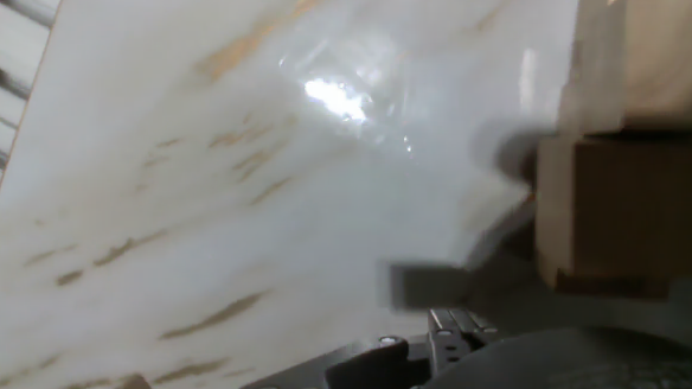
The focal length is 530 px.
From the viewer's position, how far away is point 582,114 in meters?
0.23

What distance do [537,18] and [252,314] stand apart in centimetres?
22.7

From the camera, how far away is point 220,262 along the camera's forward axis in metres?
0.32

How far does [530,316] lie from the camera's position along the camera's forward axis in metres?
0.30

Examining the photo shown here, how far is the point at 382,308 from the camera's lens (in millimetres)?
308

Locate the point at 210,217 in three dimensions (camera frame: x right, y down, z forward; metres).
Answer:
(-0.079, 0.013, 0.314)

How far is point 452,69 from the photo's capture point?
11.15 inches

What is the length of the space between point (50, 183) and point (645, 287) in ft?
1.07

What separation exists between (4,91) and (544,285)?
1.089 ft

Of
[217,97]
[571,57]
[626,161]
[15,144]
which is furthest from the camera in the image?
[15,144]

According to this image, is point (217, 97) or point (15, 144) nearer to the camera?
point (217, 97)

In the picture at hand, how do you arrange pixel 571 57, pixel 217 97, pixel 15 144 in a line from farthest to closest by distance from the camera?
pixel 15 144
pixel 217 97
pixel 571 57

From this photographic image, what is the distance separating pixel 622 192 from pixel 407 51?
0.14 m

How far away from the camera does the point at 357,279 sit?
0.31m

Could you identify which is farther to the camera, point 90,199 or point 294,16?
point 90,199

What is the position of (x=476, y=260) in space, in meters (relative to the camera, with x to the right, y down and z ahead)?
(0.073, 0.037, 0.296)

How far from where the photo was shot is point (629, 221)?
0.616 feet

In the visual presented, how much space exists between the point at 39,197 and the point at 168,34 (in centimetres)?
12.7

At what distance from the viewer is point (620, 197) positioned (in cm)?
18.7

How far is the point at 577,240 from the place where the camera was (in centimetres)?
19.1

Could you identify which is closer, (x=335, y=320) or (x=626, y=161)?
(x=626, y=161)

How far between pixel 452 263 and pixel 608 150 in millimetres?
129

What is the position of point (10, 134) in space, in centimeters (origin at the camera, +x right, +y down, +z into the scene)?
(-20.0, -3.6, 32.6)
